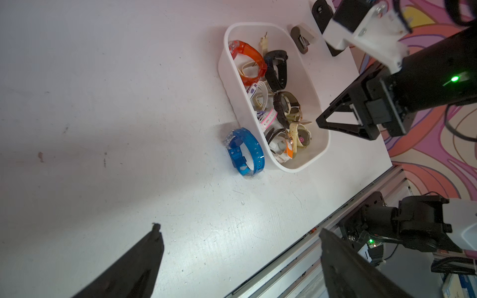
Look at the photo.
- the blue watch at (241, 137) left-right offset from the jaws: right by 0.3 cm
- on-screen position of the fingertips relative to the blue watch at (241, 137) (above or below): below
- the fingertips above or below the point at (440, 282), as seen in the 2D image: above
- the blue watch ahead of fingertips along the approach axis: 16.5 cm
